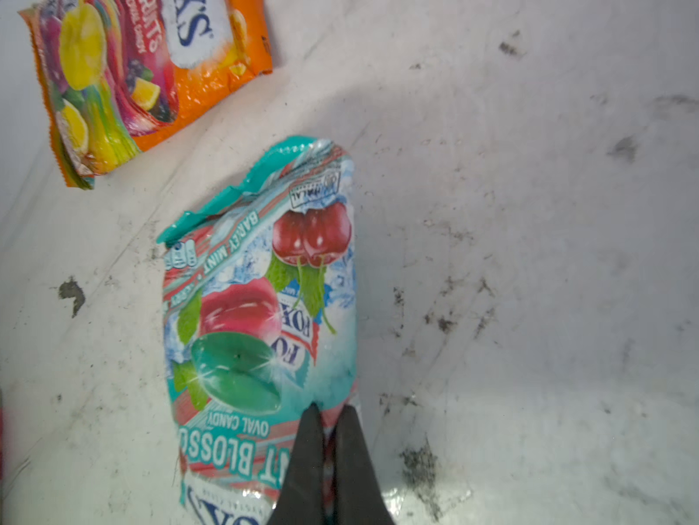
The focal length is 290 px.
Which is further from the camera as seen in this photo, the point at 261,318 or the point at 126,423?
the point at 126,423

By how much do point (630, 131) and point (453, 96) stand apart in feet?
0.205

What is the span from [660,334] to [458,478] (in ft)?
0.286

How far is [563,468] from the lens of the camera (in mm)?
117

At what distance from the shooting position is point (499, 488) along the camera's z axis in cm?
12.3

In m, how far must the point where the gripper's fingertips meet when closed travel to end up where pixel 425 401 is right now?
0.055

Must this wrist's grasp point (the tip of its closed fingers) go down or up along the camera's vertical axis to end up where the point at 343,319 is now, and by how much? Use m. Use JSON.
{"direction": "up", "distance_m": 0.032}

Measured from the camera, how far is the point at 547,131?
0.120m

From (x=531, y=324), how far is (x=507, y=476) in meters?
0.056

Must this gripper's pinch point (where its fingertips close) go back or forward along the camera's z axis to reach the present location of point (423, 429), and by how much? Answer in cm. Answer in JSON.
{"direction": "forward", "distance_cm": 3.5}

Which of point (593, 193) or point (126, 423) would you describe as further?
point (126, 423)

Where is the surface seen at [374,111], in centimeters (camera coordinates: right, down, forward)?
(1.1, -6.8, 14.0)

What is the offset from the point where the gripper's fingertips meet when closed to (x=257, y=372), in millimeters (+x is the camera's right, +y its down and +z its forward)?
(-23, -13, 4)

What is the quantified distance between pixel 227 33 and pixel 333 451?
181mm

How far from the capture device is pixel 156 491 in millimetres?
175

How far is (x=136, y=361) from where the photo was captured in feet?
0.599

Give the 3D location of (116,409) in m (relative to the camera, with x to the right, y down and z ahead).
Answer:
(-0.157, 0.092, 0.187)

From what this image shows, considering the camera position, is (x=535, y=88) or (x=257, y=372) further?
(x=535, y=88)

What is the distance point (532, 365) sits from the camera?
0.394ft

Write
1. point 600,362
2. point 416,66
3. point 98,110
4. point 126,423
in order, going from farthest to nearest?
point 126,423
point 98,110
point 416,66
point 600,362

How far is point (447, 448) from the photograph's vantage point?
0.128 m

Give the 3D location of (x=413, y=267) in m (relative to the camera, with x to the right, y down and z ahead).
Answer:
(0.027, 0.002, 0.133)

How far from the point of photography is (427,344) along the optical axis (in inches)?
5.15

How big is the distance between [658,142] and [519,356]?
0.085 meters

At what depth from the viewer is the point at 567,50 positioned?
0.118 m

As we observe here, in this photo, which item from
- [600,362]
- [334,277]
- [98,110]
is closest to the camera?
[334,277]

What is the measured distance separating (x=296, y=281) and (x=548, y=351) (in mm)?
99
